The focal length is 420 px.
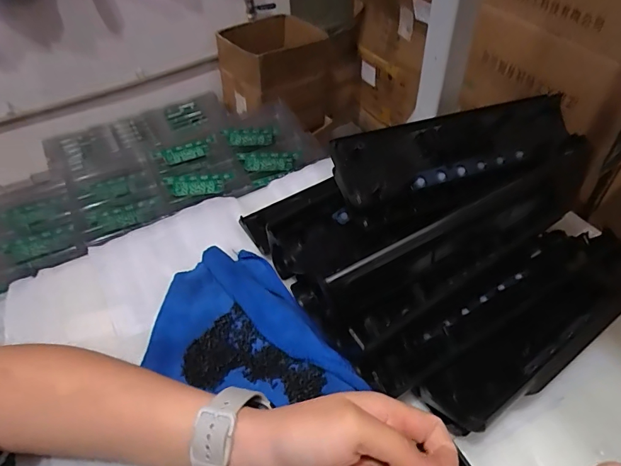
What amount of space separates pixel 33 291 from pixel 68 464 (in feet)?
0.626

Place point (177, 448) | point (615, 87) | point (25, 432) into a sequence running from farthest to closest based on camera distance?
point (615, 87) → point (25, 432) → point (177, 448)

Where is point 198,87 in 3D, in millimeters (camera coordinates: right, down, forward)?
(-440, -568, 1664)

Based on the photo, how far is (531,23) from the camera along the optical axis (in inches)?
42.91

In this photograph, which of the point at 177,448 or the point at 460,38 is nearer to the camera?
the point at 177,448

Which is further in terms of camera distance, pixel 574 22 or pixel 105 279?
pixel 574 22

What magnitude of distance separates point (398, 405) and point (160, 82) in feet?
5.340

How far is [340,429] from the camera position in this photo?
22.5 centimetres

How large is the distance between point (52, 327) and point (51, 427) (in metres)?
0.151

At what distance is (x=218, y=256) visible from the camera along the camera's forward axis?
0.436 metres

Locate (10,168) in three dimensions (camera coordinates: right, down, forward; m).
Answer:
(-1.026, -0.221, 1.453)

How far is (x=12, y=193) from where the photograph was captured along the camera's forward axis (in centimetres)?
80.8

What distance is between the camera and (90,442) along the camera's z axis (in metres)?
0.284

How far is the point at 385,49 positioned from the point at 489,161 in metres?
1.324

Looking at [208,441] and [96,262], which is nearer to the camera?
[208,441]

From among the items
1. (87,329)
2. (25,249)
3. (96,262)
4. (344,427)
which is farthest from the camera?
(25,249)

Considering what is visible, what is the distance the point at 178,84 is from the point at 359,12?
736 mm

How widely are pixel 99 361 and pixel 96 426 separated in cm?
4.9

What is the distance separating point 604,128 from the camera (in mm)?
1003

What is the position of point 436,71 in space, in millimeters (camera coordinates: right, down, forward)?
(155, -200, 526)

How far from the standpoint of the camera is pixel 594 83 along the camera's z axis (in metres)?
0.999

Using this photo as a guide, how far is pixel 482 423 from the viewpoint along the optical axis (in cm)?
27.5

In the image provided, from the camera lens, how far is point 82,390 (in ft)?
0.924
